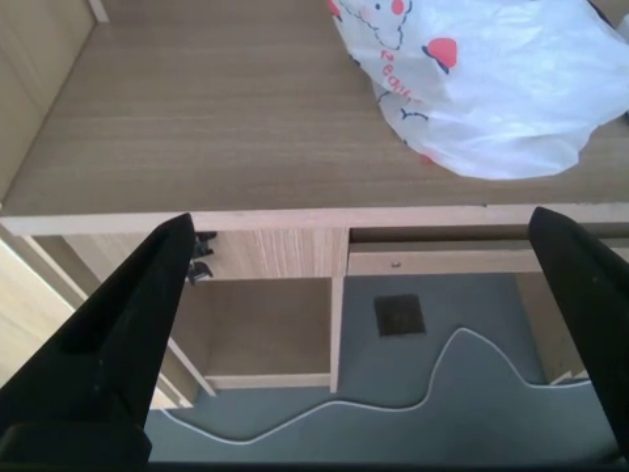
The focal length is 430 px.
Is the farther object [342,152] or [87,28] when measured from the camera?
[87,28]

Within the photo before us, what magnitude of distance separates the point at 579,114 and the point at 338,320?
0.402 m

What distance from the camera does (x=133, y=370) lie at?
0.293 feet

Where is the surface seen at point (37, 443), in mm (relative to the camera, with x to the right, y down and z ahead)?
(-40, 30, 62)

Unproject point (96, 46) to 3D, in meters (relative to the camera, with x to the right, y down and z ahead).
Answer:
(-0.258, -0.226, 0.524)

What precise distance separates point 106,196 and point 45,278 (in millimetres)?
142

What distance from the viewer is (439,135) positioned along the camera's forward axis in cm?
36.3

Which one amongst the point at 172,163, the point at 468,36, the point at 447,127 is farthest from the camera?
the point at 172,163

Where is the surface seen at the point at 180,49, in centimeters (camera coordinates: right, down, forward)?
(-15.6, -22.0, 51.8)

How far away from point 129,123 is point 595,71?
1.364ft

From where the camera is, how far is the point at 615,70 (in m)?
0.334

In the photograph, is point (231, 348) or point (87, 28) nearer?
point (87, 28)

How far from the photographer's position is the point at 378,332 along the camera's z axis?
39.64 inches

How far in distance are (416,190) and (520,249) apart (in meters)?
0.168

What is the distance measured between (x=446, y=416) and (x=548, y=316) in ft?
1.028

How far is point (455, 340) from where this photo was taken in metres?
0.993

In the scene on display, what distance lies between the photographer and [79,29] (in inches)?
20.27

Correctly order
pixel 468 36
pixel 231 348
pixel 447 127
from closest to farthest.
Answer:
pixel 468 36 → pixel 447 127 → pixel 231 348

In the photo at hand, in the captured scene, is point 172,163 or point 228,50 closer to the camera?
point 172,163

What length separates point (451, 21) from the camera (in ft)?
1.034

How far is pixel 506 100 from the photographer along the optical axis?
0.329 metres

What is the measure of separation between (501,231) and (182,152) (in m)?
0.344

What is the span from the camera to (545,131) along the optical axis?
1.131ft
